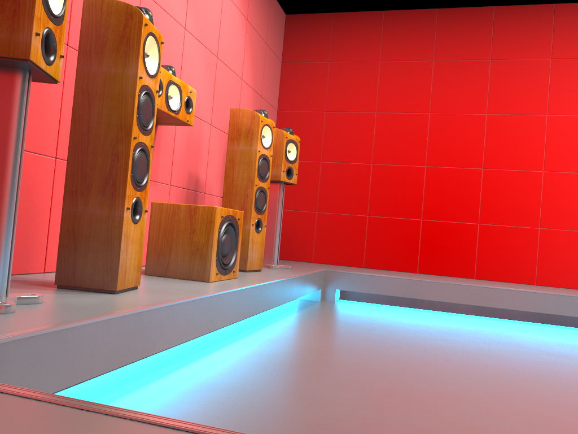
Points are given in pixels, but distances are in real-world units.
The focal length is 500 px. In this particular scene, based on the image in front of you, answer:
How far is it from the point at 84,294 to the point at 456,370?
150 centimetres

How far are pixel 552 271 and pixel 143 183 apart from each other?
3.79 m

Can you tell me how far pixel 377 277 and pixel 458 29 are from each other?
2493mm

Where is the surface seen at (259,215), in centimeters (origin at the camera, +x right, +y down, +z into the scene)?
(-19, -1, 322)

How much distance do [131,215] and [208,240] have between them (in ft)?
2.00

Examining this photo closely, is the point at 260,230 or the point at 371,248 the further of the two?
the point at 371,248

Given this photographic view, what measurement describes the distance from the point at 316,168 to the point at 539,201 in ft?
6.68

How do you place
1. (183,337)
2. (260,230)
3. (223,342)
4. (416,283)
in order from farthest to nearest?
(416,283), (260,230), (223,342), (183,337)

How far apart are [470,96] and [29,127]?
3814 mm

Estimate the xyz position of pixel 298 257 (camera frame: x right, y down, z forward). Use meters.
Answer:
(0.10, 0.40, 4.95)

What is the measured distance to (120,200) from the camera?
5.71ft

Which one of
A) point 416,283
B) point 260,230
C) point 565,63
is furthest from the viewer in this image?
point 565,63

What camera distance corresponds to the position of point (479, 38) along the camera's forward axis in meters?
4.61

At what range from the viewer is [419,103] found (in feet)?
15.5

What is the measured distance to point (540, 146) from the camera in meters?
4.41

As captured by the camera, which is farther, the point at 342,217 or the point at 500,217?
the point at 342,217

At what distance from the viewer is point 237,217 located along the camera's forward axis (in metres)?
2.62

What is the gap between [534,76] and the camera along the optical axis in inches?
175

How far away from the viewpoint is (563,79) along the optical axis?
14.4 feet

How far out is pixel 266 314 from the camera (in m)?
3.12

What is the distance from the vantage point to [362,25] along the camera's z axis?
491cm

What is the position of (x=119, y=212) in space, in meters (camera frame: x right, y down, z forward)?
(-0.59, -0.02, 1.74)
